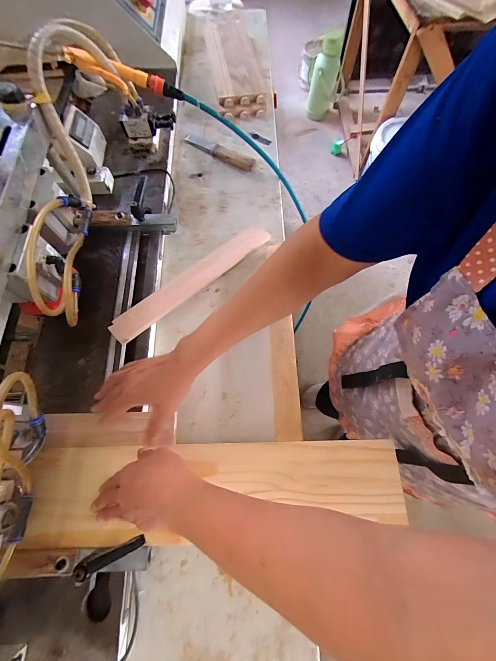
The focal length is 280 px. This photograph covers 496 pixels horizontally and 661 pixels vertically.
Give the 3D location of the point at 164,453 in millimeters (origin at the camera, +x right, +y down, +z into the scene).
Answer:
(-103, 151, 348)

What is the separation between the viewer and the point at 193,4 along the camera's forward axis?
72.06 inches

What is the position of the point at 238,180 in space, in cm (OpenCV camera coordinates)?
(-2.2, -33.4, 63.3)

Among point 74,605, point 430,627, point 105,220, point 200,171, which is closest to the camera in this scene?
point 430,627

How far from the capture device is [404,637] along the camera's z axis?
150 millimetres

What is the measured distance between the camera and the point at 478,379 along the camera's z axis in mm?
208

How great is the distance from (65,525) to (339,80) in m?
2.692

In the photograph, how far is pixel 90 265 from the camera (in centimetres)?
52.2

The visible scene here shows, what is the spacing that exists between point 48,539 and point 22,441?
136mm

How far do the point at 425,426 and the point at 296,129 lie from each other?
7.692 ft

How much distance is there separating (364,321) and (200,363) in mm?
428

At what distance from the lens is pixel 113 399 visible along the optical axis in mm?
383

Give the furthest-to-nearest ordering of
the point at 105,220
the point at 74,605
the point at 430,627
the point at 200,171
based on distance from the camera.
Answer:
the point at 200,171 → the point at 105,220 → the point at 74,605 → the point at 430,627

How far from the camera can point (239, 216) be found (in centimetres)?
59.8

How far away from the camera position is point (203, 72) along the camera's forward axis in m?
0.770

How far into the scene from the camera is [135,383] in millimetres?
371

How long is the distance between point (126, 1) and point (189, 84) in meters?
0.188

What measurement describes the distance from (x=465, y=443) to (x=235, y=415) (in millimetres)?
301

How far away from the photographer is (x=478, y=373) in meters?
0.206

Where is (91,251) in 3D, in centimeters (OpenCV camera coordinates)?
(-29.0, -14.7, 52.7)

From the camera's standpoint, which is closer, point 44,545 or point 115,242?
point 44,545

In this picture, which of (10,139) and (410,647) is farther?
(10,139)

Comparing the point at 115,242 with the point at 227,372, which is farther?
the point at 115,242
